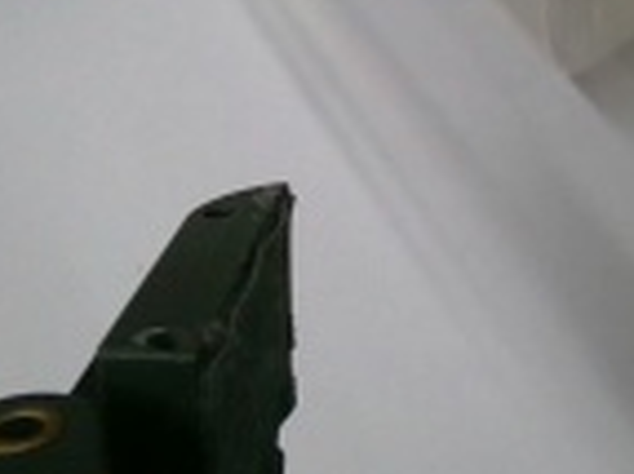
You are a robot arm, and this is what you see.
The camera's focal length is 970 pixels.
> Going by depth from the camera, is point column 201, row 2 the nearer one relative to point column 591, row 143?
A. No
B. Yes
A
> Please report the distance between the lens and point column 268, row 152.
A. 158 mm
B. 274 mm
B
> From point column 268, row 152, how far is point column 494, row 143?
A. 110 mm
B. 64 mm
B
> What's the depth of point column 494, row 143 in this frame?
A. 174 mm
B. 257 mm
B
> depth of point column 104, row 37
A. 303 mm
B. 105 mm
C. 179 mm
A
